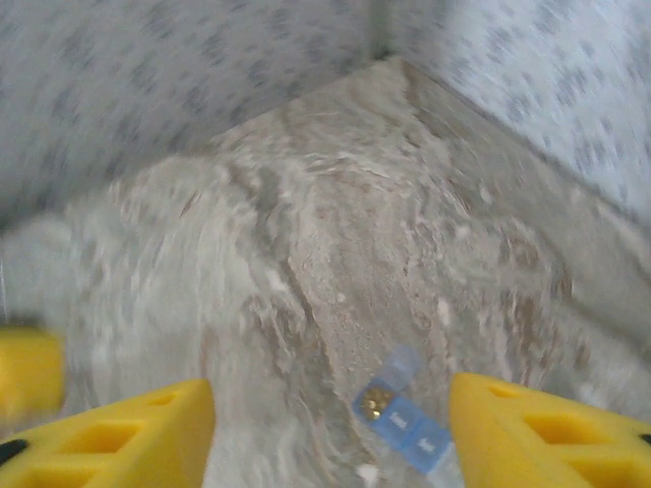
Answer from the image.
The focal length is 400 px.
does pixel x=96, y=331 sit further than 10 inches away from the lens Yes
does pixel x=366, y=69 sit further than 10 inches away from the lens Yes
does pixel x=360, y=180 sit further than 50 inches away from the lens No
